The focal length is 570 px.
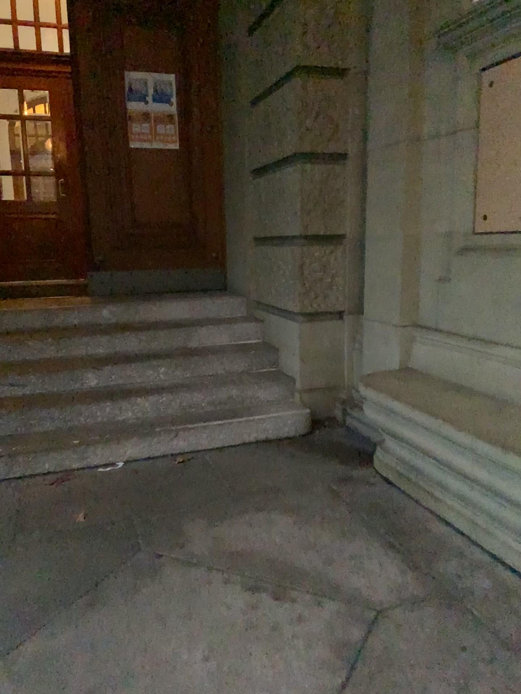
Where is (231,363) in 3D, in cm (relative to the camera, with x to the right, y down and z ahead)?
(-21, 17, 412)

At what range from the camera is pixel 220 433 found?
3523 millimetres

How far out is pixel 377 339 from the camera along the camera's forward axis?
11.7 feet

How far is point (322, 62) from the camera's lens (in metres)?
3.59

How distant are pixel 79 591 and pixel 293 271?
7.98 feet

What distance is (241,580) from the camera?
2.11 metres

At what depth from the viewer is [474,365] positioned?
281 centimetres

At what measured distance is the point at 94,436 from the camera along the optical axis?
3412mm

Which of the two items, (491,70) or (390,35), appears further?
(390,35)

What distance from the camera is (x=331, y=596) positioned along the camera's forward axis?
2.00m

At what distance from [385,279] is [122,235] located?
2540 mm

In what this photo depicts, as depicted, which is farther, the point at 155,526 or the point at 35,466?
the point at 35,466

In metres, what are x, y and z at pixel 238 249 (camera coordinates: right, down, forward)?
(-0.18, -0.78, 4.98)

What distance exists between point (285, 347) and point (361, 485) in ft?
4.67

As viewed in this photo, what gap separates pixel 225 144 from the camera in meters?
4.93

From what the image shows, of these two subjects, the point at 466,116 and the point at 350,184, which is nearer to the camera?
the point at 466,116

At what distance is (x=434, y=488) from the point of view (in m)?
2.61

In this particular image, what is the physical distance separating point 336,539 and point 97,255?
3414mm

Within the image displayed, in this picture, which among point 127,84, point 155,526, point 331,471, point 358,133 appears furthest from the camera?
point 127,84

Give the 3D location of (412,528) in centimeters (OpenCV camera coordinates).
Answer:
(65, 81, 245)

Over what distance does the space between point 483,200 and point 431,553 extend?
1646mm

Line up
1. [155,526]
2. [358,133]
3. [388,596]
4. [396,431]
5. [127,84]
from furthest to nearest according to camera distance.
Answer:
[127,84]
[358,133]
[396,431]
[155,526]
[388,596]

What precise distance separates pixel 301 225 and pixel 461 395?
5.31 feet
